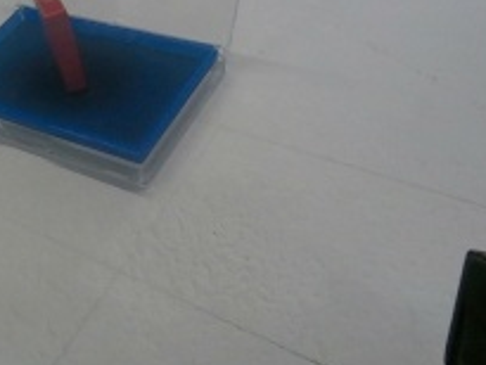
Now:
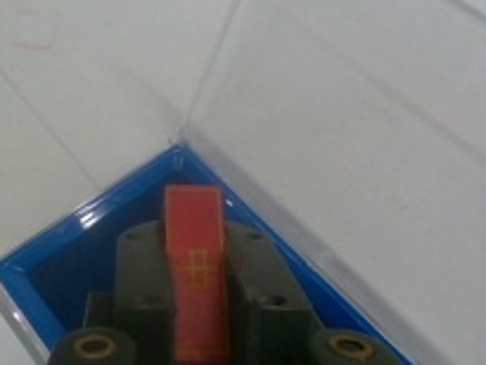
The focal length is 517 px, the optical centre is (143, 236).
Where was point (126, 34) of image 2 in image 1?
out of view
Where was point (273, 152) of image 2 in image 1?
[83, 6]
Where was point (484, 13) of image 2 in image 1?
out of view
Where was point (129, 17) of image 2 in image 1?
out of view
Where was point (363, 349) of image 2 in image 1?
on the gripper
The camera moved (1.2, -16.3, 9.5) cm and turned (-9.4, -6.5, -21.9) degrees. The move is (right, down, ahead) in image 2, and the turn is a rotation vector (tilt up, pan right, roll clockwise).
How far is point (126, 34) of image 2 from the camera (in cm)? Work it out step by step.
Same point in image 1: out of view, so can't triangulate
Estimated depth ≈ 24.3 cm
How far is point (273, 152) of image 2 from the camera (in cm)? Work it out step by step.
Same point in image 1: (83, 6)
Lens distortion: small
With the camera's turn undone = (83, 6) rotated by (9.4, 6.5, 21.9) degrees = (254, -99)
Shift in y = -99 - 152 = -251 px
Pixels from centre = -99 - 236 = -335 px
Depth = (focal length * move down - pixels from centre * move ahead) / shift = (517 * (-16.3) - (-335) * 9.5) / (-251) = (-8427.1 - (-3182.5)) / (-251) = -5244.6 / (-251) = 20.9 cm
